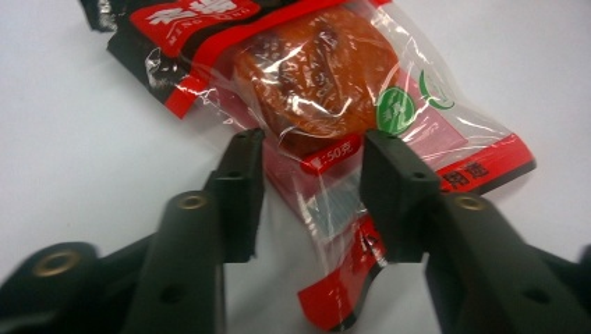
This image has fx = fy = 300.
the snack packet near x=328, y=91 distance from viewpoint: 9.0 cm
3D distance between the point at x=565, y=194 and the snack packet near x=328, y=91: 9.8 cm
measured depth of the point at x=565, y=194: 11.1 cm
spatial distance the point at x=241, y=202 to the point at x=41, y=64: 11.7 cm
